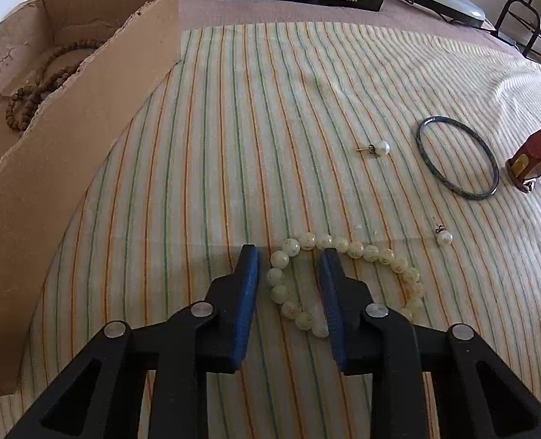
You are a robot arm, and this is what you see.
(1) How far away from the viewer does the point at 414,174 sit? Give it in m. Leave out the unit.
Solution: 0.152
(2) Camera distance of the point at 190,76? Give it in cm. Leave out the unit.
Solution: 17.9
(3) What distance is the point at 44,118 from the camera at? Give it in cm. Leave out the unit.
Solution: 7.7
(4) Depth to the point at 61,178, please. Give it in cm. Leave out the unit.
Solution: 10.2
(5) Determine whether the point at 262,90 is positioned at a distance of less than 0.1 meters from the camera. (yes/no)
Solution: no
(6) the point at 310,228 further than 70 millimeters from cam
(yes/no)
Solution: yes
